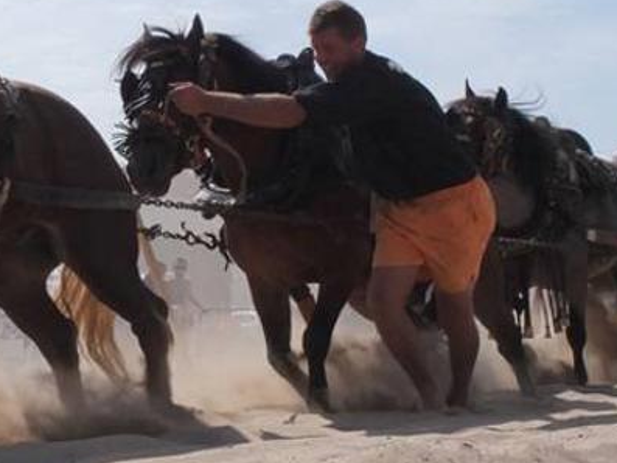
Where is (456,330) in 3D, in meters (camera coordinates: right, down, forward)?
(0.64, 0.43, 7.07)

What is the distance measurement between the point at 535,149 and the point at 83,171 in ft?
11.3

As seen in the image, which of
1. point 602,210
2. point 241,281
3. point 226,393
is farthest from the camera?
point 241,281

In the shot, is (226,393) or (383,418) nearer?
(383,418)

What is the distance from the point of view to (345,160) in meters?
7.43

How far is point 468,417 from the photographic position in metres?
6.79

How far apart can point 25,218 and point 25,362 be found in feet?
8.08

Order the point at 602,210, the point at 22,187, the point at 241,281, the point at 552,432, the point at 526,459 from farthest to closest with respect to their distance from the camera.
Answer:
the point at 241,281 → the point at 602,210 → the point at 22,187 → the point at 552,432 → the point at 526,459

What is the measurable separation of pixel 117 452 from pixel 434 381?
7.74ft

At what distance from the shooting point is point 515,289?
10.0 m

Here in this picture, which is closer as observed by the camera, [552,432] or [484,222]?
[552,432]

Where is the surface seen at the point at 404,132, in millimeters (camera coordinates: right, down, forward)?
(398, -409, 6756)

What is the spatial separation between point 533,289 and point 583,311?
1.17 m

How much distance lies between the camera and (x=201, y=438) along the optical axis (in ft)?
19.6

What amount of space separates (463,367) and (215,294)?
40.7 ft

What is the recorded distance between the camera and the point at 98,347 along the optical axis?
8126 mm

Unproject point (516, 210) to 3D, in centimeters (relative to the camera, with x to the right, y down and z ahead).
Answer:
(122, -12, 962)

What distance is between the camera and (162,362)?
7148 mm

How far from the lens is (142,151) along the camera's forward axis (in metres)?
7.00

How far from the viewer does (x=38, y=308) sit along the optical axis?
7.55 meters

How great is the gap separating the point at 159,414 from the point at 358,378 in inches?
68.6

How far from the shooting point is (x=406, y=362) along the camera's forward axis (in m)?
6.99

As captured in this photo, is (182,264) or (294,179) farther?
(182,264)
